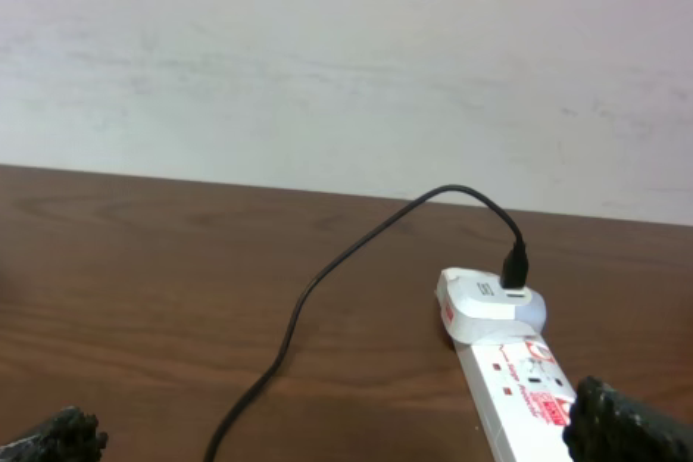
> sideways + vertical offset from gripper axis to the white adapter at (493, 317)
right: 0.123 meters, down: 0.102 meters
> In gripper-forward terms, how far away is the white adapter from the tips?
0.216 meters
